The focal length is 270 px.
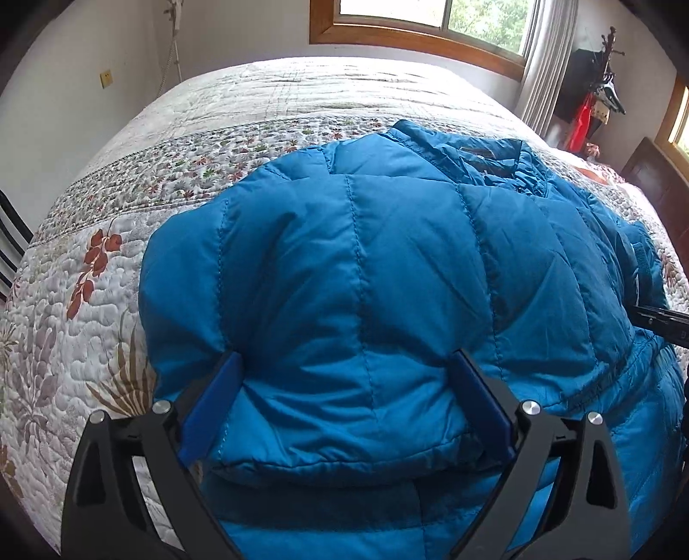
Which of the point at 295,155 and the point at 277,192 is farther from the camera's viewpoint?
the point at 295,155

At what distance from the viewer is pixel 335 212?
0.383 ft

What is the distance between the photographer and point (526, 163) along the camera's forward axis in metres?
0.230

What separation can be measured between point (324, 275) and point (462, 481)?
116mm

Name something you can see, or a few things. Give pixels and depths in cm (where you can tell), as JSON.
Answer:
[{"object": "blue puffer jacket", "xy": [388, 259], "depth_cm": 10.9}, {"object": "floral quilted bedspread", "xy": [86, 302]}]

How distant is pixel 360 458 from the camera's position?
0.262ft

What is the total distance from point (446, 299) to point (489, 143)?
262 millimetres

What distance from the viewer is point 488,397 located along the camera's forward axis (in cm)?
7.4

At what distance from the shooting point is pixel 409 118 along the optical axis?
315 mm

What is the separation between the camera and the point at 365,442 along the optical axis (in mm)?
83

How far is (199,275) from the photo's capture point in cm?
10.8

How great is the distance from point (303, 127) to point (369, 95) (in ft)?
0.643

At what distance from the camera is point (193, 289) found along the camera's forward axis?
0.346ft

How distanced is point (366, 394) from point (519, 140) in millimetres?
348

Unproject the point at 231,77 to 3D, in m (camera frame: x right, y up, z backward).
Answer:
(-0.321, 0.574, -0.522)

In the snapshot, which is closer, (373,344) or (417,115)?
(373,344)

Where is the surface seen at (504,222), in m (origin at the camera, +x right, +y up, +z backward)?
(0.085, 0.033, -0.122)

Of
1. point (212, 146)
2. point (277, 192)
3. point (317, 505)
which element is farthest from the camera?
point (212, 146)
